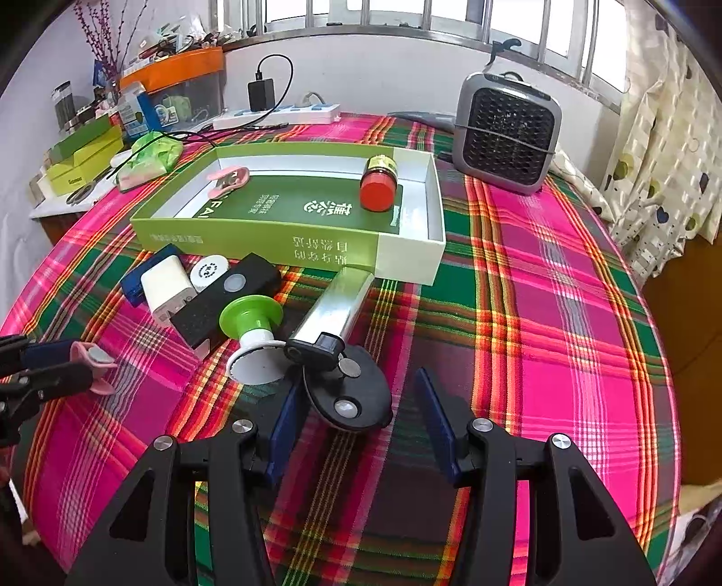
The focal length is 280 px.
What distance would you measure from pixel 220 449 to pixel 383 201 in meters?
0.197

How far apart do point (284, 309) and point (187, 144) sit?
47.2 cm

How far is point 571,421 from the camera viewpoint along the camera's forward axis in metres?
0.112

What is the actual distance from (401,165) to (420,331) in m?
0.179

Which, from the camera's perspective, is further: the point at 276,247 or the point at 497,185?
the point at 497,185

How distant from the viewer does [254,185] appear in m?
0.246

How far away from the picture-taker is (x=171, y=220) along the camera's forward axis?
0.512 ft

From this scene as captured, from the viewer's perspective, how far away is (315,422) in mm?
117

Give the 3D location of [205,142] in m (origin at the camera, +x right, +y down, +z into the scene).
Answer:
(-0.270, -0.283, 0.374)

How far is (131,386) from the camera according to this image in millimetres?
116

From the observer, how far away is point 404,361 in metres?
0.138

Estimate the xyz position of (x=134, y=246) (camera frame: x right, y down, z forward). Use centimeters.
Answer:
(-21.2, -5.3, 19.4)

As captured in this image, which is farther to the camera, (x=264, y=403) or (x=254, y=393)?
(x=254, y=393)

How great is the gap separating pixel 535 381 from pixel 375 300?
10.6 centimetres

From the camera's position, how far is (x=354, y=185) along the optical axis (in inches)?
9.64

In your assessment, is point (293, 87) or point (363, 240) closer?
point (363, 240)

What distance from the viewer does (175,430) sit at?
10.6cm

